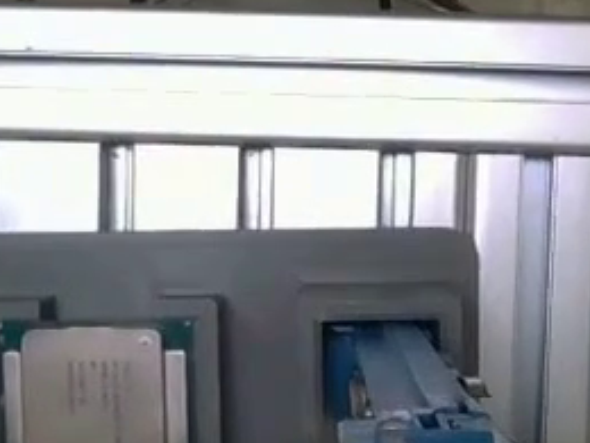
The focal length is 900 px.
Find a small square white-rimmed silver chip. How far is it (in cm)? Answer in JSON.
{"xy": [91, 380], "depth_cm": 23.4}
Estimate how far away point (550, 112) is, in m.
0.254
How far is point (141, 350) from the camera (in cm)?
23.4
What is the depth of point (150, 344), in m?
0.234
